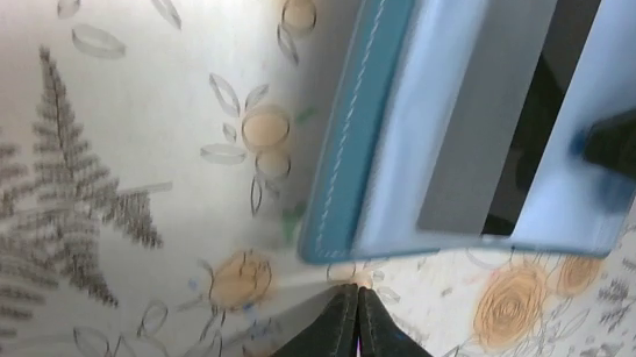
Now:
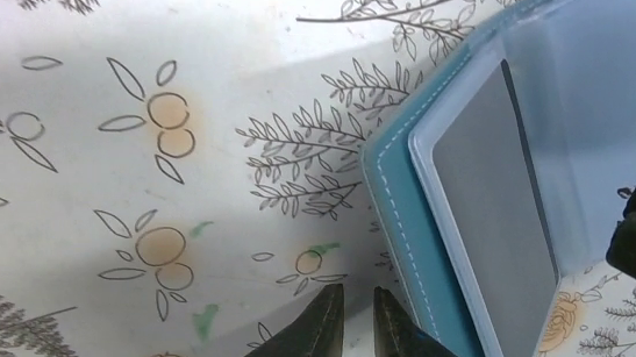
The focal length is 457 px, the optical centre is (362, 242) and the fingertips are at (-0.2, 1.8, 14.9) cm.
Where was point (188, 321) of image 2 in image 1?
[278, 217]
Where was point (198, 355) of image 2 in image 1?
[280, 258]
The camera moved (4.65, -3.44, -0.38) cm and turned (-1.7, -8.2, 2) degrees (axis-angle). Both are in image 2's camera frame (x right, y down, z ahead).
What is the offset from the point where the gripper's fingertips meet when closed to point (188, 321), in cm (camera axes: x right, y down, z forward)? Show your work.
Same point in image 1: (278, 217)
Lens distortion: small
Without the rotation = (278, 217) rotated by (1.7, 8.2, -2) degrees = (343, 206)
Disparity in x = 343 - 188 = 155 px
Pixels from centre = 343 - 362 = -19 px
Depth = (focal length * move right - pixels from centre * move ahead) / disparity = (457 * 4.65 - (-19) * (-0.38)) / 155 = (2125.05 - 7.22) / 155 = 2117.83 / 155 = 13.7 cm
Right of the camera = (x - centre x) * depth / focal length = (188 - 362) * 13.7 / 457 = -5.2 cm
Down from the camera = (y - centre y) * depth / focal length = (321 - 242) * 13.7 / 457 = 2.4 cm
From the fingertips = (right, down, depth) - fingertips = (-5.2, 2.4, 13.7) - (-0.2, 1.8, 14.9) = (-5.0, 0.6, -1.2) cm
Is that point where the fingertips would close? no
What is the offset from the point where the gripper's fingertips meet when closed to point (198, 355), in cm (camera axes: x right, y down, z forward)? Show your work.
Same point in image 1: (280, 258)
Lens distortion: small
Without the rotation = (280, 258) rotated by (1.7, 8.2, -2) degrees = (347, 246)
Disparity in x = 347 - 198 = 149 px
Pixels from centre = 347 - 362 = -15 px
Depth = (focal length * move right - pixels from centre * move ahead) / disparity = (457 * 4.65 - (-15) * (-0.38)) / 149 = (2125.05 - 5.7) / 149 = 2119.35 / 149 = 14.2 cm
Right of the camera = (x - centre x) * depth / focal length = (198 - 362) * 14.2 / 457 = -5.1 cm
Down from the camera = (y - centre y) * depth / focal length = (355 - 242) * 14.2 / 457 = 3.5 cm
From the fingertips = (right, down, depth) - fingertips = (-5.1, 3.5, 14.2) - (-0.2, 1.8, 14.9) = (-4.9, 1.7, -0.7) cm
Is that point where the fingertips would close? maybe
